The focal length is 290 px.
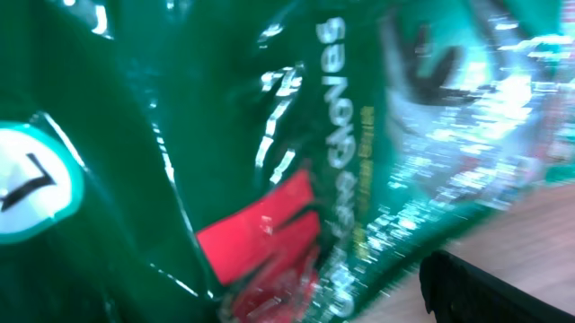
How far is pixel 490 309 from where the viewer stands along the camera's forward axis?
6.7 cm

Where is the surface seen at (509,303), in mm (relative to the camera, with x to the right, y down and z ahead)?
(48, 30, 62)

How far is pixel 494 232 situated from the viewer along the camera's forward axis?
7.43 inches

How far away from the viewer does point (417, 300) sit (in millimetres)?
185

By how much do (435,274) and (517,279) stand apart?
18.4cm

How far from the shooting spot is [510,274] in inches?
8.31

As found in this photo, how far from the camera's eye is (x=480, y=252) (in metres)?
0.19

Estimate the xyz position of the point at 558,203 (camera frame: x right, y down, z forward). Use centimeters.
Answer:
(18.8, 2.9, 20.1)

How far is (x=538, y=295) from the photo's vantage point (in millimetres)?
234

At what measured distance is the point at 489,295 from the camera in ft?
0.22

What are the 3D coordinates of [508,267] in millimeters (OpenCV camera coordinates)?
(158, 76, 207)

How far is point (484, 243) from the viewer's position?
19.0 cm

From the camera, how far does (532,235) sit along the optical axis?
20.4cm
